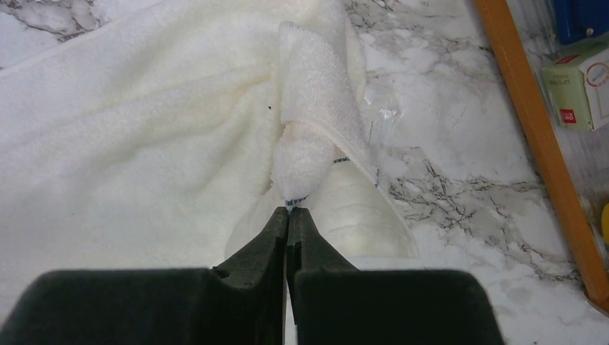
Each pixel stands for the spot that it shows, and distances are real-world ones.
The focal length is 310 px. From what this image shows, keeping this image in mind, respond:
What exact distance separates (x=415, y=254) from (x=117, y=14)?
0.34 metres

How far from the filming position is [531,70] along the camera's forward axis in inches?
9.93

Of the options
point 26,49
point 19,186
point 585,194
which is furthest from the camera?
point 585,194

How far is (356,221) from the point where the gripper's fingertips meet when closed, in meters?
0.14

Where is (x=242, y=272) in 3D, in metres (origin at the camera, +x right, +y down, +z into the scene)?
(-0.015, 0.023, 0.074)

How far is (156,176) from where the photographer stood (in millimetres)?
277

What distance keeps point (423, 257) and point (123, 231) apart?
0.29 metres

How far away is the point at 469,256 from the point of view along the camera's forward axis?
1.045 feet

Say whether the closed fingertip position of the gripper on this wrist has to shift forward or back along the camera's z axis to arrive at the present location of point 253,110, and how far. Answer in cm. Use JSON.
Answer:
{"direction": "forward", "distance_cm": 11.3}

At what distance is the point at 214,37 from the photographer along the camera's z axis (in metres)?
0.25

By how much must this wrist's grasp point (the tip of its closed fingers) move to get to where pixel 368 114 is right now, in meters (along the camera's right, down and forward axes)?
(0.061, -0.071, 0.126)

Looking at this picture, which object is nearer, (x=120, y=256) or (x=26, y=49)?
(x=26, y=49)

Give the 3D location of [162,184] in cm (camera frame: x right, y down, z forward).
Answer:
(-13.0, 0.9, 27.9)

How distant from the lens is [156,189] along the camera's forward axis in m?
0.28

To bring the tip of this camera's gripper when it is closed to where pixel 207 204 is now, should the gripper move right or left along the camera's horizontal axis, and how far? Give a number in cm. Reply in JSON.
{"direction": "left", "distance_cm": 8.4}

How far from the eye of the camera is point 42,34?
24.3 centimetres

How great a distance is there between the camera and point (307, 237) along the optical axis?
102 millimetres

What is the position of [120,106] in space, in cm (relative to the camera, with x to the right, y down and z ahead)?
(-15.5, -5.7, 25.7)

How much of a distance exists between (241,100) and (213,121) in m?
0.03

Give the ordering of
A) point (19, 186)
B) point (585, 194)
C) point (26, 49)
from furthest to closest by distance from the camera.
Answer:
point (585, 194)
point (19, 186)
point (26, 49)

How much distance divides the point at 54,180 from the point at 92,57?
11.4 centimetres

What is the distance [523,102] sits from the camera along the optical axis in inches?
10.18

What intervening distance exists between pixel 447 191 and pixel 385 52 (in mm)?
142

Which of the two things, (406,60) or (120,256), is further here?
(120,256)

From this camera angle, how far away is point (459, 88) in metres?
0.28

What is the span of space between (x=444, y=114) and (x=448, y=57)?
49mm
